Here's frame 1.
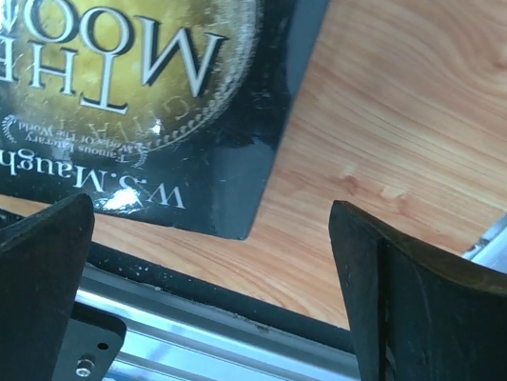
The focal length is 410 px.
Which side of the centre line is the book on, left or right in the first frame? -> left
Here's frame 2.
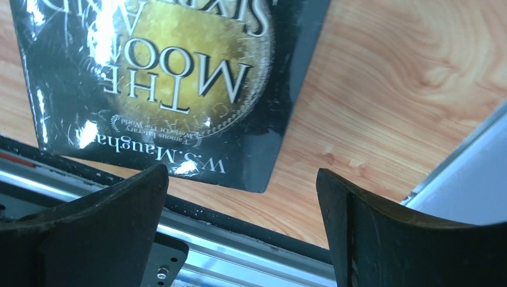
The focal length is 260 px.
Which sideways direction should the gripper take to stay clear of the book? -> right
